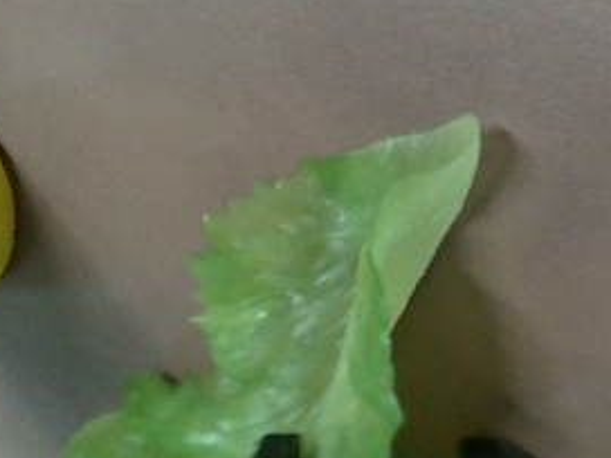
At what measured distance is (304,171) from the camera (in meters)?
0.161

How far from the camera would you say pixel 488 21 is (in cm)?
13.9

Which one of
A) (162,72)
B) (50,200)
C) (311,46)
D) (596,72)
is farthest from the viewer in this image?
(50,200)

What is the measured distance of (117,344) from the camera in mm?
208

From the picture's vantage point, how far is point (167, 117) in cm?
18.5

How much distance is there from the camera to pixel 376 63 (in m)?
0.153

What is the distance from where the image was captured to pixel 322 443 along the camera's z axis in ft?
0.481

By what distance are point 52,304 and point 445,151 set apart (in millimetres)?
116

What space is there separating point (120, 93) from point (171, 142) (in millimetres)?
17

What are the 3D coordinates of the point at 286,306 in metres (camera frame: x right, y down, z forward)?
(-0.003, 0.014, 0.161)

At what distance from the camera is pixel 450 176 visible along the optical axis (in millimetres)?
141

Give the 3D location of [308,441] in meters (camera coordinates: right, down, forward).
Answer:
(0.001, 0.036, 0.151)

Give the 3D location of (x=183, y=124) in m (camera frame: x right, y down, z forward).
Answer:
(-0.025, -0.022, 0.183)

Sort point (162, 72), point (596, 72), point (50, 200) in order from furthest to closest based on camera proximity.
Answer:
point (50, 200), point (162, 72), point (596, 72)

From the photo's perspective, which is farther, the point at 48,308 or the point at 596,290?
the point at 48,308

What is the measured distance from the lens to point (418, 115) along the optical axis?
0.150 m

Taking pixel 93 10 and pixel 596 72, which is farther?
pixel 93 10

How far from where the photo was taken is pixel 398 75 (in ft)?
0.495

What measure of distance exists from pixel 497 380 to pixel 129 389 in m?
0.090

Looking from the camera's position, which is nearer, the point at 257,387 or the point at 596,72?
the point at 596,72

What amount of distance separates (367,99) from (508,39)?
29mm

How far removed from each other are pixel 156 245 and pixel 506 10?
3.72 inches

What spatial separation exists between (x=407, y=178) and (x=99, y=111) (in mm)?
81
